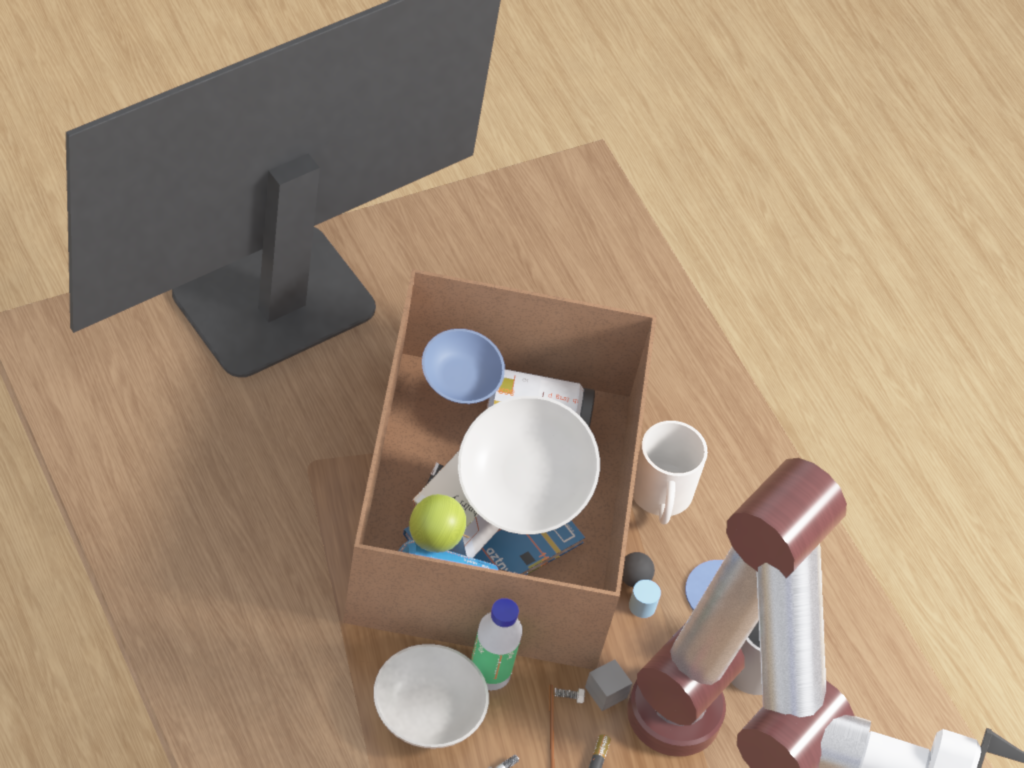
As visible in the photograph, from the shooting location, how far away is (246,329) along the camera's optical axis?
3136 mm

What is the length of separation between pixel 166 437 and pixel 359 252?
380 mm

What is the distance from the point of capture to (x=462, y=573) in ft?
9.184

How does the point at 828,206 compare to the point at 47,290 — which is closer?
the point at 47,290

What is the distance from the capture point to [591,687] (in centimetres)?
289.9

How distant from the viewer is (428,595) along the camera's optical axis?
2.847 metres

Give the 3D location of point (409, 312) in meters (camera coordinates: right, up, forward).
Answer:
(-0.126, 0.088, 3.083)

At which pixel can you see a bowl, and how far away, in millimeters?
(431, 696), 2877 millimeters

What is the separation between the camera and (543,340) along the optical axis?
3.091 metres

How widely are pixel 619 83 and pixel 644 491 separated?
1.796 meters

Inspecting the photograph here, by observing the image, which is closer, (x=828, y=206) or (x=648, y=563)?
(x=648, y=563)

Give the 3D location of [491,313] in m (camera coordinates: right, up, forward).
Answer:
(-0.025, 0.086, 3.062)

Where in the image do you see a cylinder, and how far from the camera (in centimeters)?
[644,598], 295.5 centimeters

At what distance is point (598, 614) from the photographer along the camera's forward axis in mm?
2829

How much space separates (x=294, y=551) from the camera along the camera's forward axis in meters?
2.971

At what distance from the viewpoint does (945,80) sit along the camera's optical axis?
4813 millimetres

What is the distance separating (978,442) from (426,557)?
5.840 ft

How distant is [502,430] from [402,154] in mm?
396

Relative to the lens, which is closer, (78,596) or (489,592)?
(489,592)
